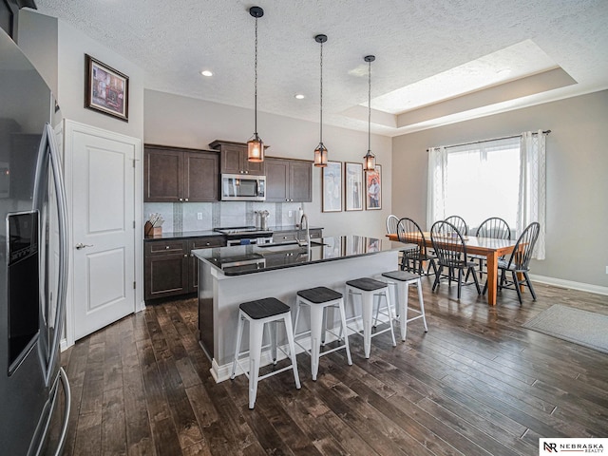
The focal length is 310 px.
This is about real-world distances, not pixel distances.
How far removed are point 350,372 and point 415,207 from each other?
17.7 ft

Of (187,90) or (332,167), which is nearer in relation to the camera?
(187,90)

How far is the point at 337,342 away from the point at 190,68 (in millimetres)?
3651

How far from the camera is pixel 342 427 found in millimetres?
1869

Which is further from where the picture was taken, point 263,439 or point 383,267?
point 383,267

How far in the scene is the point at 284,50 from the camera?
3.37 meters

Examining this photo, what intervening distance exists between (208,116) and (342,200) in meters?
3.18

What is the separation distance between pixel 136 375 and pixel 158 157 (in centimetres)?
279

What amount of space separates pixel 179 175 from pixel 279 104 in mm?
2086

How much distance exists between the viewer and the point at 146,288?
390 centimetres

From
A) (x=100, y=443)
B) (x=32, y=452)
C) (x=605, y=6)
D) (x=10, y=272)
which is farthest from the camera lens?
(x=605, y=6)

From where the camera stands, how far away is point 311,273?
2836 millimetres

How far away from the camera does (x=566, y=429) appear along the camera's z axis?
1851mm

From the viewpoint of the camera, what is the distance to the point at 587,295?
4.40 metres

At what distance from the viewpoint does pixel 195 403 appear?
82.2 inches

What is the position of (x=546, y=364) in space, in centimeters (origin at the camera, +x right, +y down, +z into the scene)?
(207, 116, 260)

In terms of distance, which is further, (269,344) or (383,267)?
(383,267)

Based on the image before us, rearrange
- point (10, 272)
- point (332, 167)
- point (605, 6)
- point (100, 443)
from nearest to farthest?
1. point (10, 272)
2. point (100, 443)
3. point (605, 6)
4. point (332, 167)

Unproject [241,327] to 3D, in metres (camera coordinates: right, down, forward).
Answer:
(-0.47, 0.75, 2.30)

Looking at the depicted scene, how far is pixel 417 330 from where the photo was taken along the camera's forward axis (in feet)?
10.8

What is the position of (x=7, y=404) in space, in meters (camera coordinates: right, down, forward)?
(-0.89, 0.53, 0.91)

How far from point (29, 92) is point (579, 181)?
248 inches

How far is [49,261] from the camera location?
1291 mm
